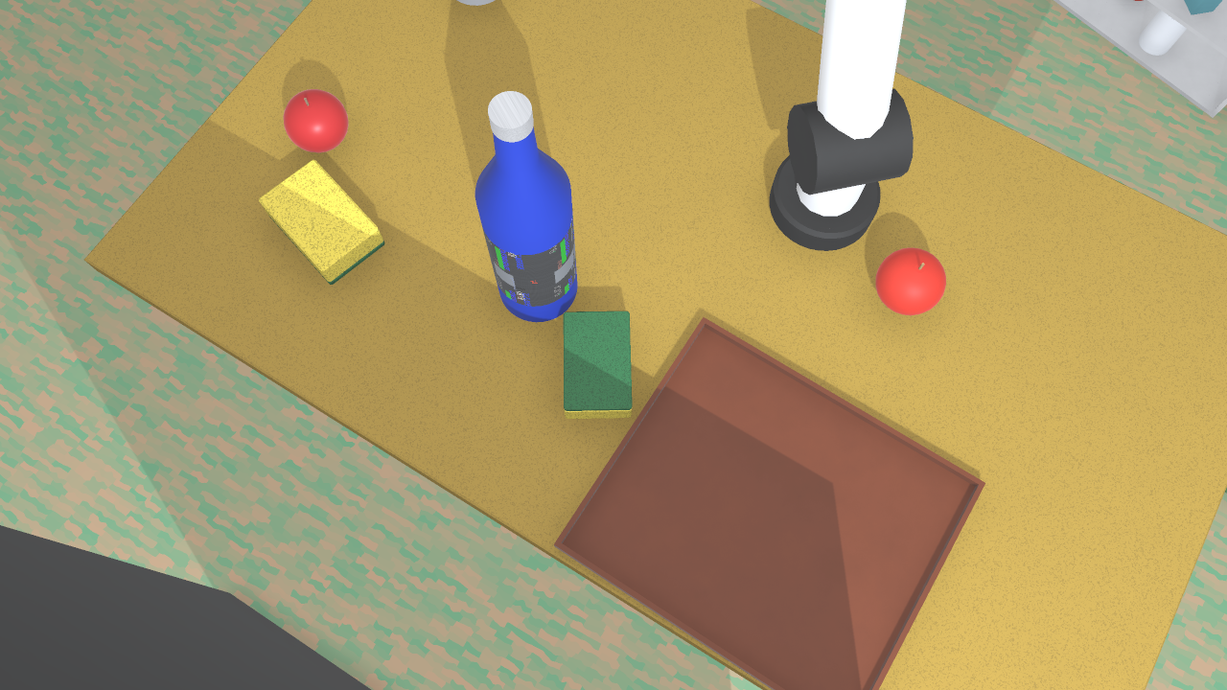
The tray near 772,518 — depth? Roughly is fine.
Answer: 88 cm.
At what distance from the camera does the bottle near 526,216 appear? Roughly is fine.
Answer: 75 cm.
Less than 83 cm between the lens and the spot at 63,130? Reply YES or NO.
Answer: NO.
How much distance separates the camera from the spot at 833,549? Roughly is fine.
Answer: 87 cm.
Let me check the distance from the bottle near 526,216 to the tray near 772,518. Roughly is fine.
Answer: 35 cm.
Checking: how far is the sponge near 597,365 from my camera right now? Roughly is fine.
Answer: 89 cm.
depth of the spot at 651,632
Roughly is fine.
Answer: 171 cm.
